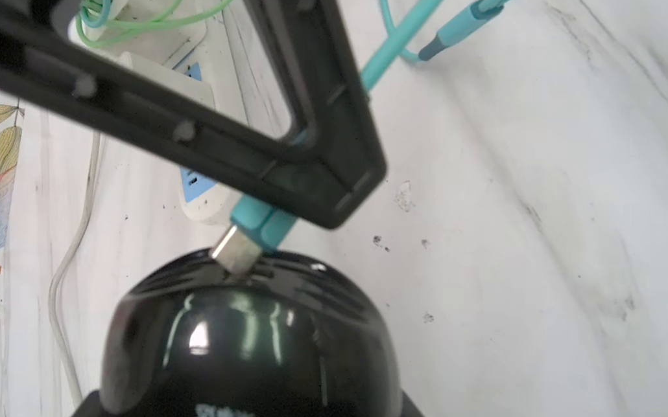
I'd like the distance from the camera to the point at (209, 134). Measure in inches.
Looks like 2.6in.

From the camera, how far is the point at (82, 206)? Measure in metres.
Its depth is about 0.384m.

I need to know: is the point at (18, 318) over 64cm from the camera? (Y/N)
N

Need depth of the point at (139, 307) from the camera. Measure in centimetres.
Estimated at 7.2cm.

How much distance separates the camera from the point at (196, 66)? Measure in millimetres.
Around 265mm.

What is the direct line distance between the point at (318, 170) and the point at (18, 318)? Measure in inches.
My estimate is 20.4in.

